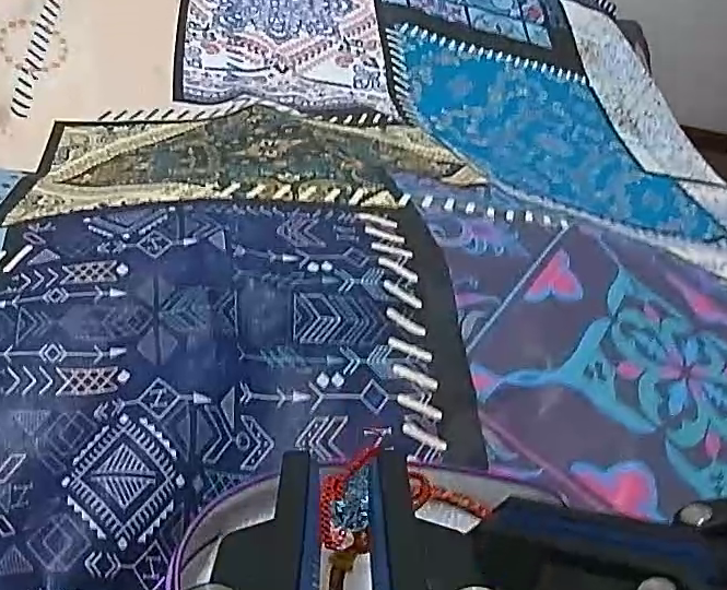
(1) How much is the distance from the point at (237, 457) to the point at (629, 343)?
(1) 8.1 cm
(2) 27.7 cm
(3) 15.0 cm
(4) 4.4 cm
Solution: 3
(2) Verify: the point at (237, 457) has smaller depth from the camera than the point at (423, 369).
(1) Yes
(2) No
Solution: 1
(3) How far do you reckon the point at (423, 369) is from the point at (394, 569)?
(1) 20.8 cm
(2) 12.5 cm
Solution: 2
(4) If you measured from the camera, would the point at (66, 173) or the point at (364, 251) be closer?
(1) the point at (364, 251)
(2) the point at (66, 173)
Solution: 1
(5) Give me the range from the camera to the point at (423, 528).
(1) 4.6 cm
(2) 10.1 cm
Solution: 2
(6) Going by depth from the camera, is the point at (394, 569) the nearer one relative to the point at (629, 343)?
(1) No
(2) Yes
Solution: 2
(7) Now find how far the point at (66, 173) is from the point at (423, 528).
(1) 149.1 cm
(2) 49.9 cm
(3) 86.2 cm
(4) 28.8 cm
Solution: 4
